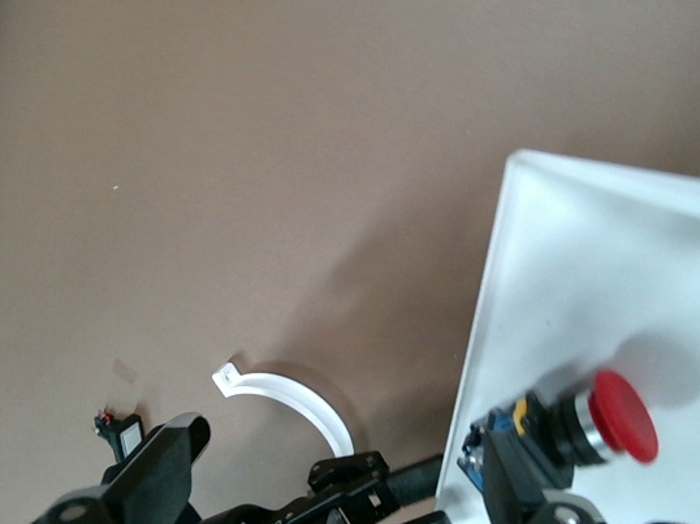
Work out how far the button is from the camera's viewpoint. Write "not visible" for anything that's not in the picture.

about 197 mm

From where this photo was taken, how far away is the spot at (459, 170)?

about 351 mm

